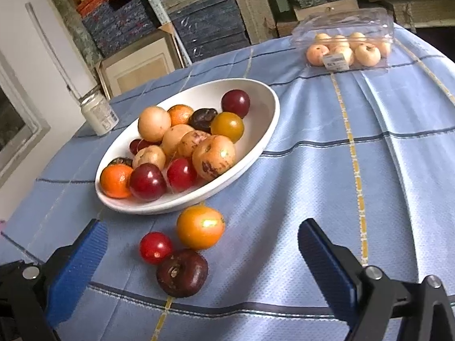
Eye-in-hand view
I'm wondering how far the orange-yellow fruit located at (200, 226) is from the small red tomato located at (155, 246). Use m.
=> 0.045 m.
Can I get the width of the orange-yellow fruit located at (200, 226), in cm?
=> 3.9 cm.
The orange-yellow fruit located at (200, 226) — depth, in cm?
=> 18.3 cm.
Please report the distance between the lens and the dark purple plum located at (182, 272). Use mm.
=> 170 mm.
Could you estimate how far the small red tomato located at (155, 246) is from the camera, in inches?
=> 7.6 in.
